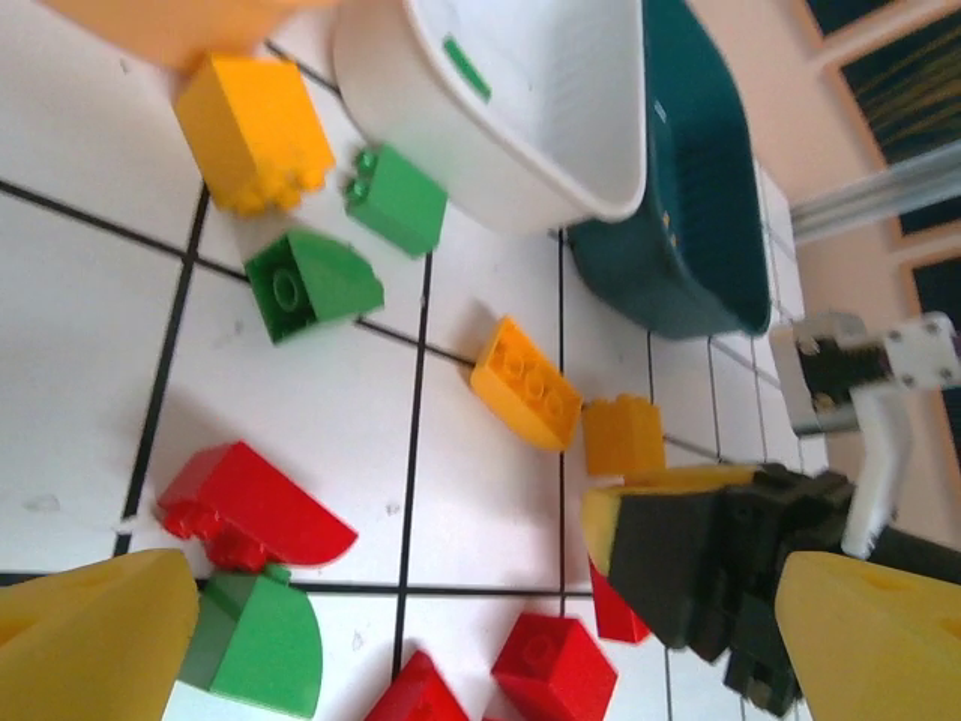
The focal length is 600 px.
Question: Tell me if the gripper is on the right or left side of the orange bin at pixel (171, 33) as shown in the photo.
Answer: right

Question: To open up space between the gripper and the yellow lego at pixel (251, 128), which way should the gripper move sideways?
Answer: right

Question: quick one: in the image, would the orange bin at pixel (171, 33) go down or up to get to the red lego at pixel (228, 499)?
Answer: down

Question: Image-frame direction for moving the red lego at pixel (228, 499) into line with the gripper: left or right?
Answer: right

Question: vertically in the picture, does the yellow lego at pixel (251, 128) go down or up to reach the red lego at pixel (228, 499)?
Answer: down

